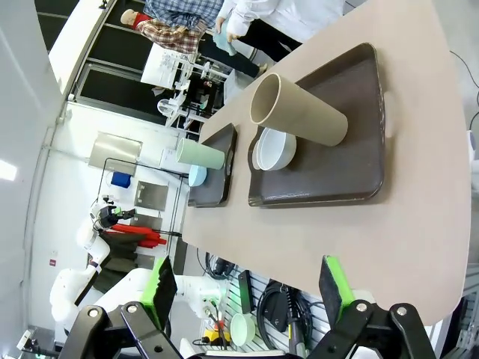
(1) Wiping the photo from its right edge toward its left edge, which gets reached sooner, the pale green cup at <191, 152> or the tan-brown cup at <283, 108>?
Solution: The tan-brown cup
(2) If the gripper is at the image centre, which way, left or right, must it move in the image to get away from the tray at <343, 173>?
Solution: Left
(3) Turn the picture upside down. Is the tan-brown cup at <283, 108> now to the left or right of the pale green cup at <191, 152>?
Solution: Left
